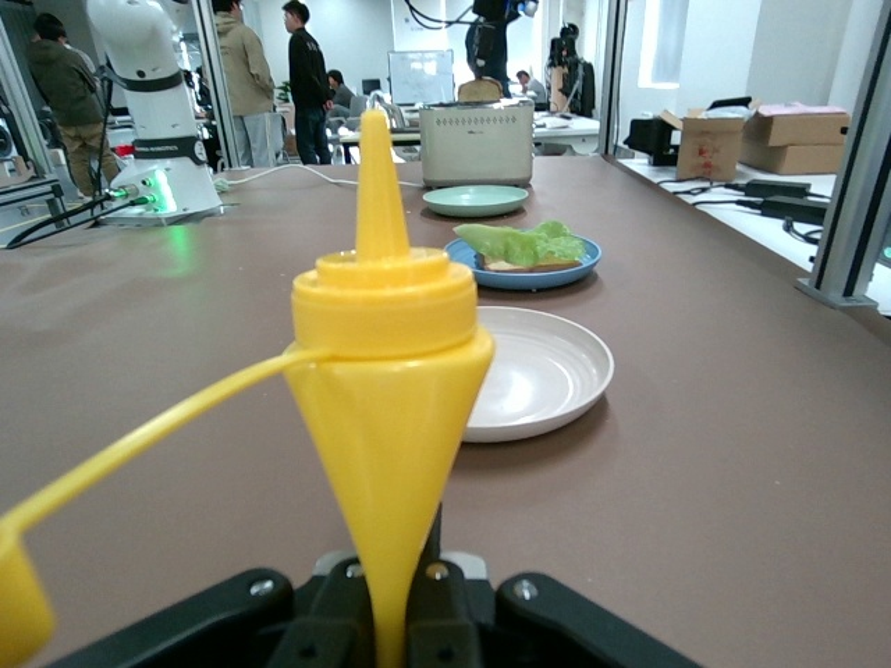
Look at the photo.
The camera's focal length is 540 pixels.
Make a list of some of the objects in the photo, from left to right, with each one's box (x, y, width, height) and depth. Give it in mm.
white toaster: [419, 99, 116, 87], 1163 mm
white plate: [423, 185, 106, 32], 1026 mm
blue plate: [446, 238, 155, 53], 701 mm
green lettuce leaf: [454, 220, 132, 47], 664 mm
white plate: [464, 306, 150, 137], 435 mm
bread slice: [478, 255, 104, 18], 650 mm
cardboard box: [660, 111, 85, 70], 1238 mm
black power adapter: [724, 180, 88, 18], 1069 mm
cardboard box: [739, 139, 105, 35], 1277 mm
cardboard box: [743, 113, 108, 33], 1255 mm
black power adapter: [759, 196, 69, 29], 889 mm

